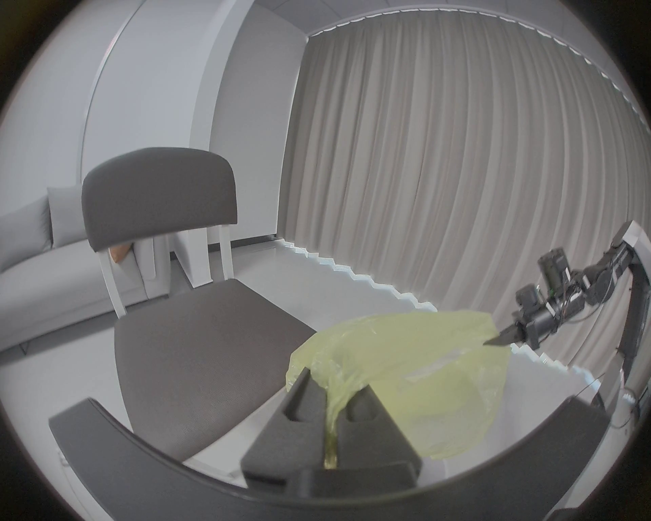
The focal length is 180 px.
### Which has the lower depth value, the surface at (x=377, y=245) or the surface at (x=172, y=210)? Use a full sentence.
Between the surface at (x=377, y=245) and the surface at (x=172, y=210), the lens is nearest to the surface at (x=172, y=210).

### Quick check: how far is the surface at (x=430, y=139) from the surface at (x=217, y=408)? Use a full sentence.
The segment joining the surface at (x=430, y=139) and the surface at (x=217, y=408) has a length of 172.9 centimeters.

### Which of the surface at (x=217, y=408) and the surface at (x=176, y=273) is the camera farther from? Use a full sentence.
For the surface at (x=217, y=408) versus the surface at (x=176, y=273), the deeper object is the surface at (x=176, y=273).

